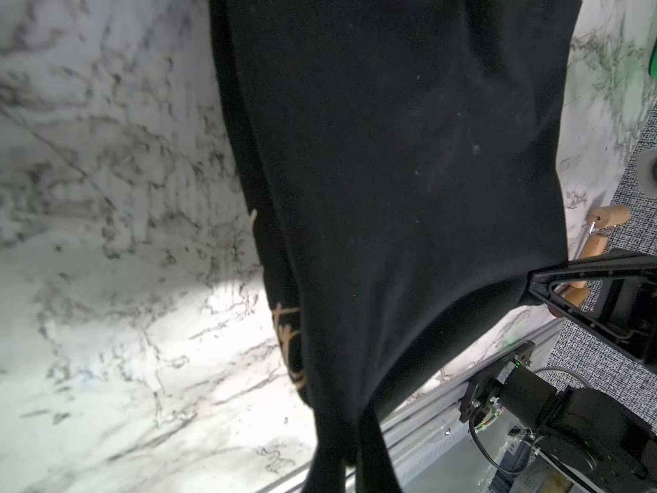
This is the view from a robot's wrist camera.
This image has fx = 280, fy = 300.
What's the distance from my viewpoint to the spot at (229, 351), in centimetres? Around 13.6 centimetres
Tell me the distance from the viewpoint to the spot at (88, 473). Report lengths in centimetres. Around 12.0 centimetres
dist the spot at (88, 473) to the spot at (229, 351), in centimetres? Around 6.8 centimetres
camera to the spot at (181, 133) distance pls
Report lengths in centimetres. Around 9.8 centimetres
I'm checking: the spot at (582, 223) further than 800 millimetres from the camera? No
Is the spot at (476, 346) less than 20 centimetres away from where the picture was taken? No
